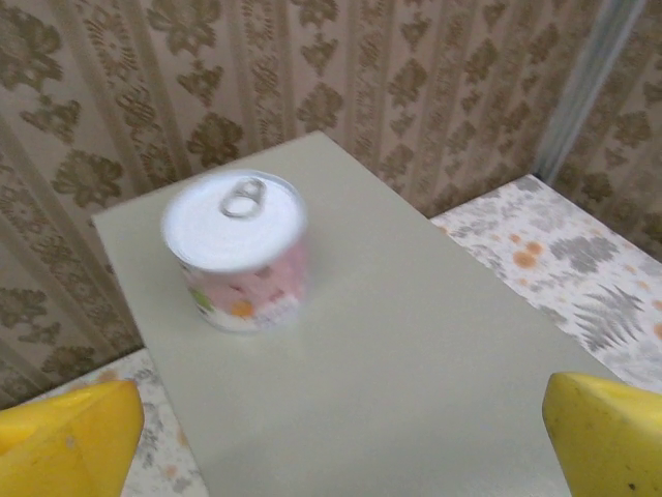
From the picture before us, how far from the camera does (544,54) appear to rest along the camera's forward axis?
2.241 feet

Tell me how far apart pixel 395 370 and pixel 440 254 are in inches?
3.69

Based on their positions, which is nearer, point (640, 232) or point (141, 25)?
point (141, 25)

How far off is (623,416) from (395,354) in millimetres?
164

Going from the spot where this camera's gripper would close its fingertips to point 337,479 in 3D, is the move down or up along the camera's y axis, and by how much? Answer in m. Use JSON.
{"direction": "down", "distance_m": 0.074}

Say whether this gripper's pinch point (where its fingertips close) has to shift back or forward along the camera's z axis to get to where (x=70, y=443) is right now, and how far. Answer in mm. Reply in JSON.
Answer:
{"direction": "back", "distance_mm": 23}

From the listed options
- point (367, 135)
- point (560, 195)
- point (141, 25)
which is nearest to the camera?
point (141, 25)

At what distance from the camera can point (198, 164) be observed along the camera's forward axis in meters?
0.482

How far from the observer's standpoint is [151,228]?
0.295 metres

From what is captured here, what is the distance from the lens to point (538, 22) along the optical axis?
0.625 metres

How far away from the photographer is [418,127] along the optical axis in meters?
0.642

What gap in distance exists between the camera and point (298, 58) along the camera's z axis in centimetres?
46.0

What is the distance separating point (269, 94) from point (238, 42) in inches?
2.72

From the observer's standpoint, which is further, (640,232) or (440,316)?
(640,232)

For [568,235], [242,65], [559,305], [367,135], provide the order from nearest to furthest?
[242,65] < [367,135] < [559,305] < [568,235]

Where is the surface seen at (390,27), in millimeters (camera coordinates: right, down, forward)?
(69, -274, 496)

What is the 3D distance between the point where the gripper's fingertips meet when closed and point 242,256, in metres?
0.119

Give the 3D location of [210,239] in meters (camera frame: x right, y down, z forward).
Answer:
(-0.063, -0.005, 0.206)

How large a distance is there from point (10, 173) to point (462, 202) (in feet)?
2.512

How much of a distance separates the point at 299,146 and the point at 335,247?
12.6 centimetres

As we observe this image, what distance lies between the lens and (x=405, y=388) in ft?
0.713

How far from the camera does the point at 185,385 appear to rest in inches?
8.54

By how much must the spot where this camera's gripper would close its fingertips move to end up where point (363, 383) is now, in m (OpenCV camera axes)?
(0.014, 0.039, 0.125)

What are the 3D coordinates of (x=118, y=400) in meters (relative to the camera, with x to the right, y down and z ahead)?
(-0.046, 0.032, 0.086)

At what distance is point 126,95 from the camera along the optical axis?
0.392 metres

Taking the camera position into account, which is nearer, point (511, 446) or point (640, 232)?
point (511, 446)

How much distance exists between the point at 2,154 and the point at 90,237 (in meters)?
0.127
